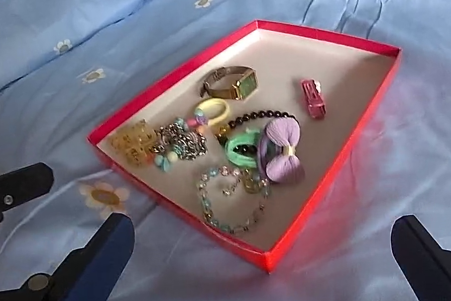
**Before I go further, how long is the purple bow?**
4.8 cm

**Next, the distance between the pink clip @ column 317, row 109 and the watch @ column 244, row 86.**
8.4 cm

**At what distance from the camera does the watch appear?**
32.4 cm

